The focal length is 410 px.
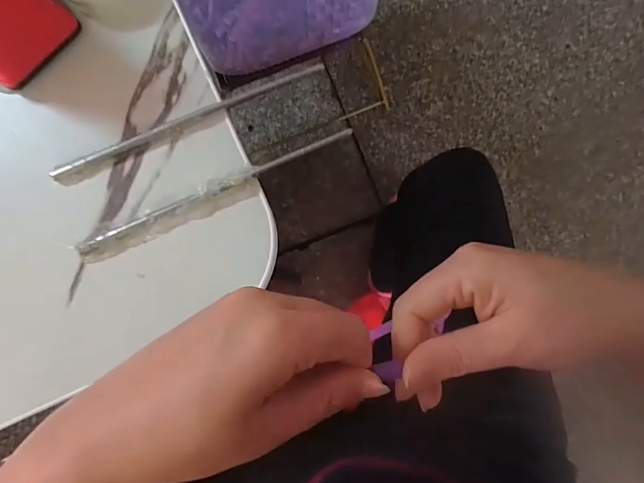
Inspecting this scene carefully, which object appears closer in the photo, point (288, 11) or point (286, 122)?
point (288, 11)

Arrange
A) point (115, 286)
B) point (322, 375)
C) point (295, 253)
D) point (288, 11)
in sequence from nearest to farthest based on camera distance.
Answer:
1. point (322, 375)
2. point (115, 286)
3. point (288, 11)
4. point (295, 253)

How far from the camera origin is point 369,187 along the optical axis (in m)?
1.033

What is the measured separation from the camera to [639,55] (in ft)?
3.504

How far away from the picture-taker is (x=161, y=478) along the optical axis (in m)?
0.147

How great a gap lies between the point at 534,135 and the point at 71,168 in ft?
3.473

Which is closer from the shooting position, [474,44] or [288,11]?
[288,11]

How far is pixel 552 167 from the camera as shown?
3.364 ft

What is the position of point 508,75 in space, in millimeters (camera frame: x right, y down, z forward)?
(486, -431, 1058)

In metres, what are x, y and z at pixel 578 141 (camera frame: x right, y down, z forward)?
(0.655, -0.255, 1.036)

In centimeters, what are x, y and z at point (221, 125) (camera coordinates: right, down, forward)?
(-6.5, -7.5, 27.0)

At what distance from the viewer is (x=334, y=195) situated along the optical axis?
103.4cm

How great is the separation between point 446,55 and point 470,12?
0.465 ft

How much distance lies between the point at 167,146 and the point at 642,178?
1183 millimetres

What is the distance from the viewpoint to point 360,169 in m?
1.032

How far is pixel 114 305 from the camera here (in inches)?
10.23

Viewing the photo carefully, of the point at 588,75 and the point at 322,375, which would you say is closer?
the point at 322,375

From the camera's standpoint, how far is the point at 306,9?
649mm

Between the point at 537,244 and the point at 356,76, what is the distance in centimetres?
61.5

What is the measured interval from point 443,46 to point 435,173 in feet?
2.337

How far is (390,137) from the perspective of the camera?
3.362 ft

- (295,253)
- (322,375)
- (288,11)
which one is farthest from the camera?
(295,253)

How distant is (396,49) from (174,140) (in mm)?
942
